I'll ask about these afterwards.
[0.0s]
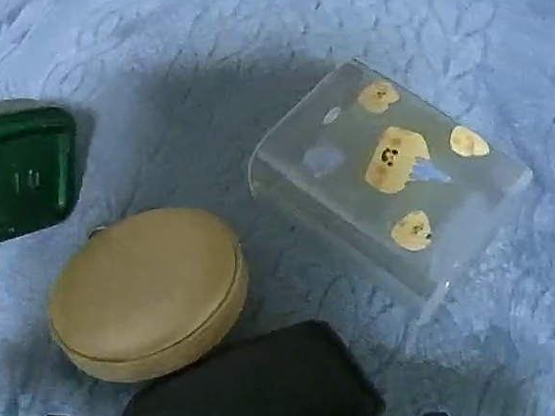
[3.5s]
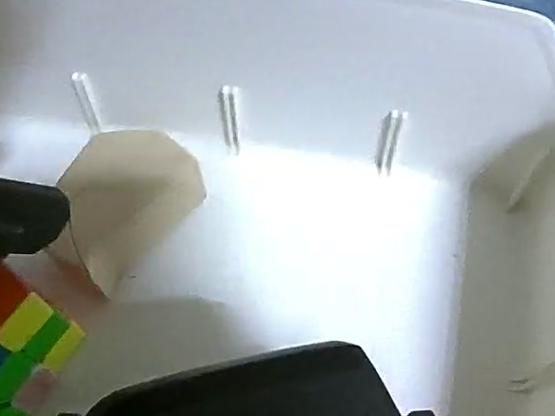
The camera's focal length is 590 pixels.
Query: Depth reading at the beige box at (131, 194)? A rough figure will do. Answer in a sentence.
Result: From where the picture was taken, the beige box at (131, 194) is about 196 mm away.
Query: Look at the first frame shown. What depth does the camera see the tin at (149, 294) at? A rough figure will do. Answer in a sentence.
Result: The estimated depth of the tin at (149, 294) from the camera is 147 mm.
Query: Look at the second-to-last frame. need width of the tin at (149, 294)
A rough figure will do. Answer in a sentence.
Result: Edge to edge, the tin at (149, 294) spans 55 mm.
